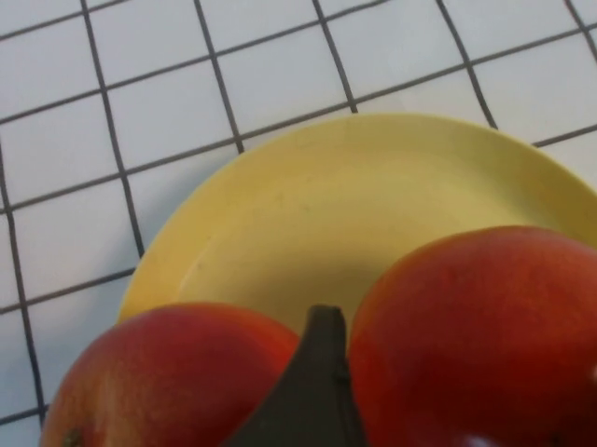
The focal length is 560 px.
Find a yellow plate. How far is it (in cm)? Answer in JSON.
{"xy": [297, 225], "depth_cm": 21.5}
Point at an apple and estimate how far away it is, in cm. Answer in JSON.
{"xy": [473, 348], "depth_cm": 10.7}
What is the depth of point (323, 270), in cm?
21.0
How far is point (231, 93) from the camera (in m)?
0.237
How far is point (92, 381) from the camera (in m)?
0.138
